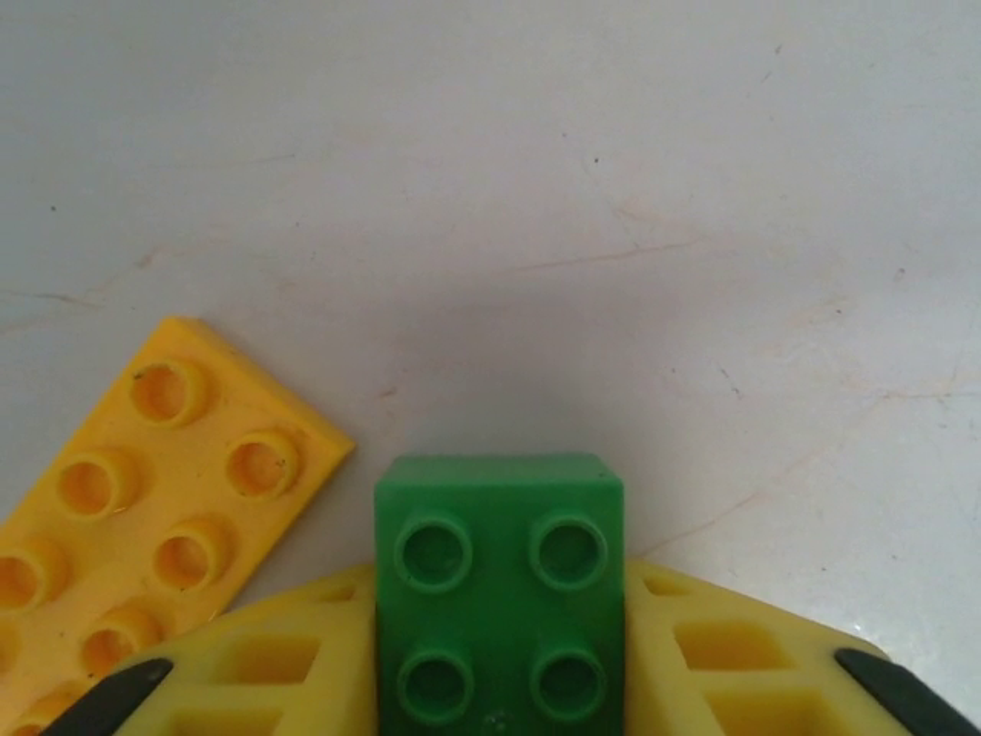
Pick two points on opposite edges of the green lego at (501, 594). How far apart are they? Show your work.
Physical size ≈ 3.1 cm
Endpoints: (376, 594), (624, 594)
Size in pixels = 624 - 376 = 248 px
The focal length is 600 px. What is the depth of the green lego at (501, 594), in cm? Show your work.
Depth = focal length × physical size / size in pixels = 600 × 3.1 / 248 = 7.5 cm
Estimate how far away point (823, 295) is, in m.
0.095
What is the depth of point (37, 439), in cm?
9.3
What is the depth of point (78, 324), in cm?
9.3
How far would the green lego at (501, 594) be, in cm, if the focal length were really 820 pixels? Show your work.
Depth = focal length × physical size / size in pixels = 820 × 3.1 / 248 = 10.2 cm
